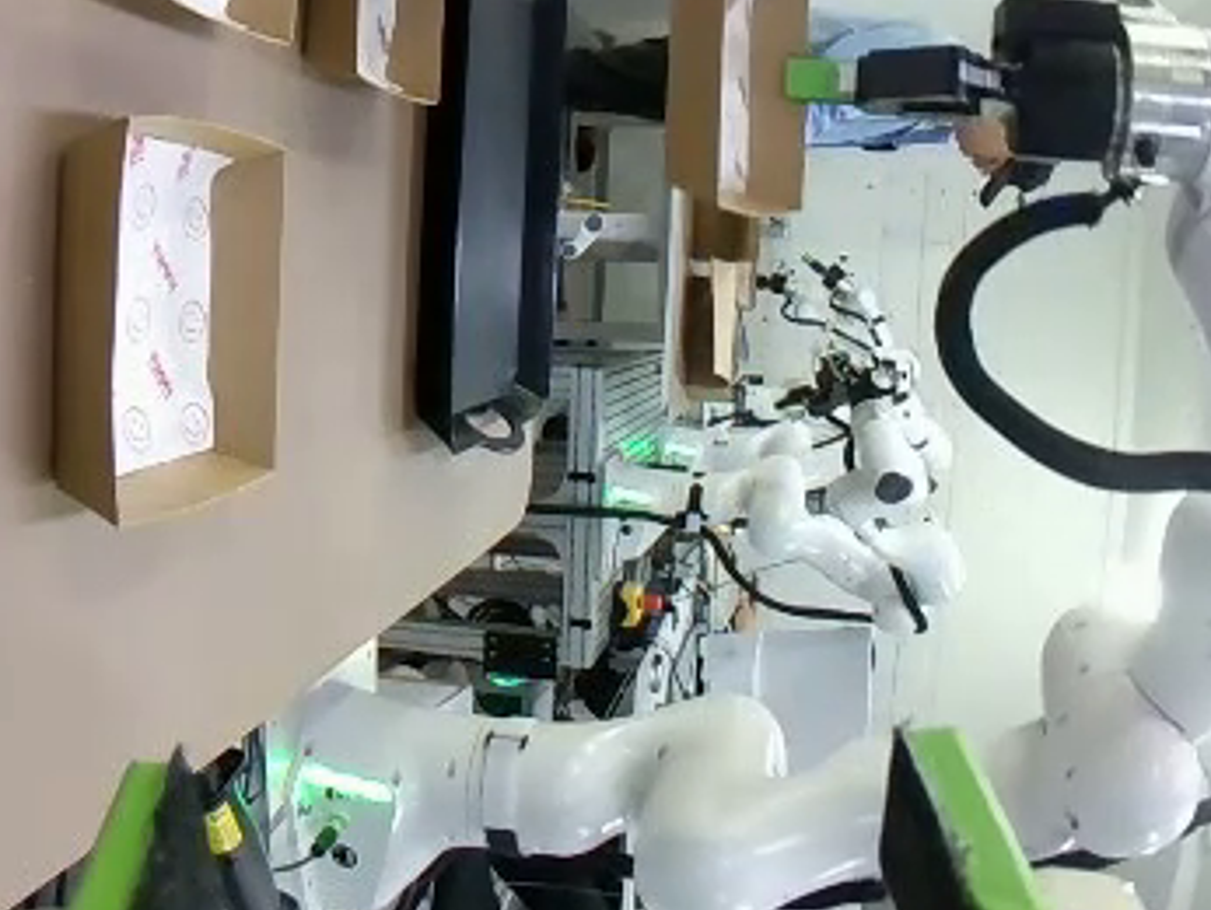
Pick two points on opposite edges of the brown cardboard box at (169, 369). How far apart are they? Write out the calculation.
True span ≈ 15.7 cm
Edge pixels: (169, 120), (169, 516)
Span in pixels = 516 - 120 = 396 px
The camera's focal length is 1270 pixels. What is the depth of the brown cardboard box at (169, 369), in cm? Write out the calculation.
Depth = focal length * true span / span in pixels = 1270 * 15.7 / 396 = 50.4 cm
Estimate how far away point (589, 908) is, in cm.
279.4
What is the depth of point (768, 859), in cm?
90.3
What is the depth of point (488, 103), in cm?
88.6
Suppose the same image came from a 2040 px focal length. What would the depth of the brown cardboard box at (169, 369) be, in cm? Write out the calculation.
Depth = focal length * true span / span in pixels = 2040 * 15.7 / 396 = 80.9 cm
